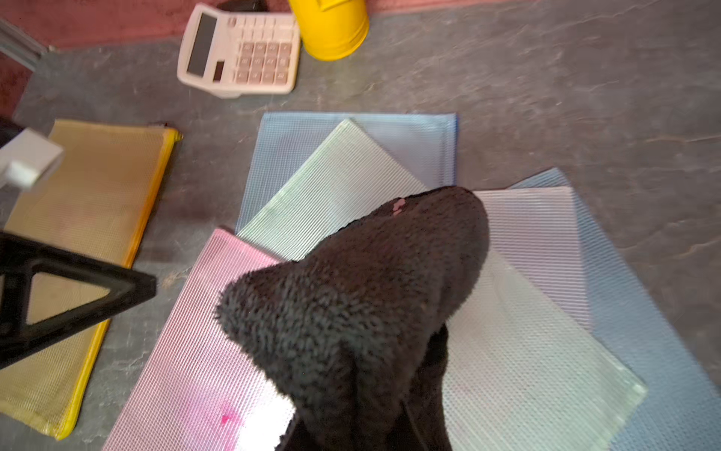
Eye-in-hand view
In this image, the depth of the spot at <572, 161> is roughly 9.8 inches.
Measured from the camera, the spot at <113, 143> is 14.7 inches away.
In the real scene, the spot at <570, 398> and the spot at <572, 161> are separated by 7.8 inches, point to point.
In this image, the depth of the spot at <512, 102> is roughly 10.9 inches.
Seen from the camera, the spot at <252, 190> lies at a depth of 12.2 inches.
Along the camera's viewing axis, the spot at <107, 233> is 13.0 inches out.
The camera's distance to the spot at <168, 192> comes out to 13.1 inches.
